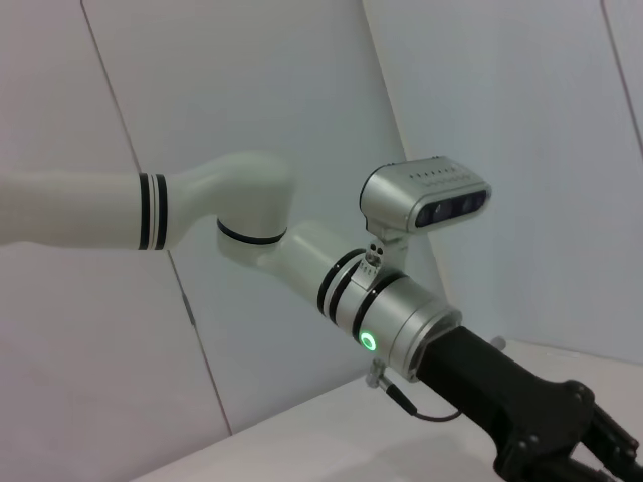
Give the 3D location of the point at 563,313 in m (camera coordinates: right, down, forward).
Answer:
(0.285, 0.087, 0.745)

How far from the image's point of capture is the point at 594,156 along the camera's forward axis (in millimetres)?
641

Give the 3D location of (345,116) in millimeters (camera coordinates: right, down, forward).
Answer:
(25, -188, 909)

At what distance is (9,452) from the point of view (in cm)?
79.3

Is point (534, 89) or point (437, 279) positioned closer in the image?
point (534, 89)

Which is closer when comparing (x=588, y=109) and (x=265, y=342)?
(x=588, y=109)

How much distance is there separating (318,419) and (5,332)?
0.415 m

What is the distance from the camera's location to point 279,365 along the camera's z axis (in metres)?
0.901

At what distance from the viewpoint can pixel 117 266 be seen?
820 millimetres

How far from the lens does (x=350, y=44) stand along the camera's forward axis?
90.3 cm

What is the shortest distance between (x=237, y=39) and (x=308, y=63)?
0.349 feet

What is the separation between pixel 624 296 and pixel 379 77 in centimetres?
46.8

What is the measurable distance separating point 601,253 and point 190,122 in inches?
21.44

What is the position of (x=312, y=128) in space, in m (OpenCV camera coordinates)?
(-0.023, -0.169, 0.894)

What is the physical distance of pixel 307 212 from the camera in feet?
2.951

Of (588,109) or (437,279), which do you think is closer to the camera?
(588,109)

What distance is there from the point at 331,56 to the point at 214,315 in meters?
0.413

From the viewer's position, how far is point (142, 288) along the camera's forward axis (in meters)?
0.833

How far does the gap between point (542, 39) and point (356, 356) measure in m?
0.521

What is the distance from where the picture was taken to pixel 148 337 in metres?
0.840

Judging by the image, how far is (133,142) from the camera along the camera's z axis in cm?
81.4
